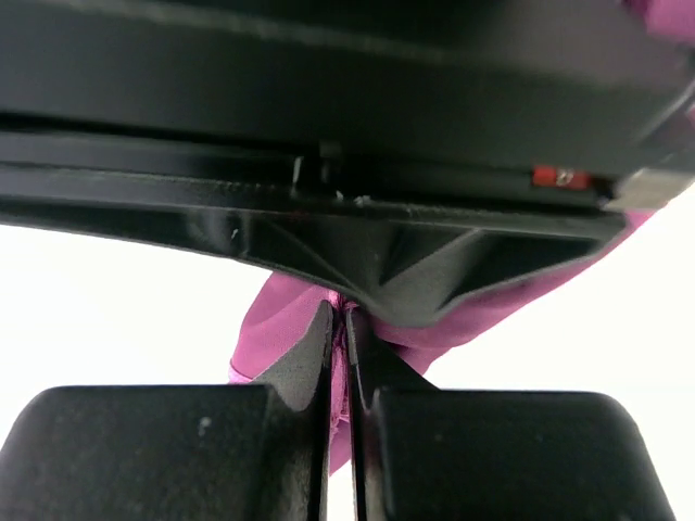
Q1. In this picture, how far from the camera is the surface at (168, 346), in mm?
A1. 249

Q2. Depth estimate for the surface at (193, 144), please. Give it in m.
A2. 0.053

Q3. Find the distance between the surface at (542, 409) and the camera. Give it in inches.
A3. 1.3

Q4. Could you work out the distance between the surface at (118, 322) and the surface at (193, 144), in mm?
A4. 257

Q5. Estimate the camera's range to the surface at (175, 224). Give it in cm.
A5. 6.6

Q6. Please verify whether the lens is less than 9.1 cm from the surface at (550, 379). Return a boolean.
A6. False

